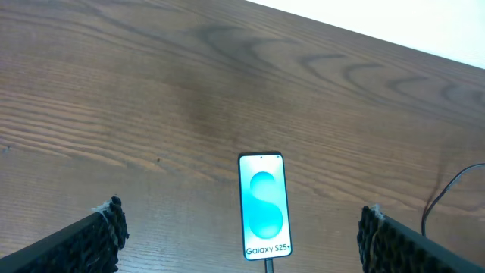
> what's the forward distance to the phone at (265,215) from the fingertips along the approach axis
approximately 8.6 in
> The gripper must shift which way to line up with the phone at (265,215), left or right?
right
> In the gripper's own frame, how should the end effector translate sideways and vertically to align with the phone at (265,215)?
1.3 in to the right, 8.1 in down
